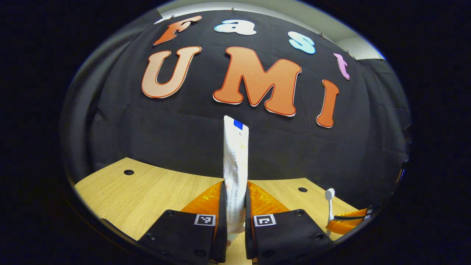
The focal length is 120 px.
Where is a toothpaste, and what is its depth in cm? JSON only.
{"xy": [236, 162], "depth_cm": 12.0}
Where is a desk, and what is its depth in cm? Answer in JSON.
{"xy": [154, 188], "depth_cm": 34.8}
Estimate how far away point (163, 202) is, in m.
0.289
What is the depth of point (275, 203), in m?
0.088
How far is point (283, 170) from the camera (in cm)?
57.0
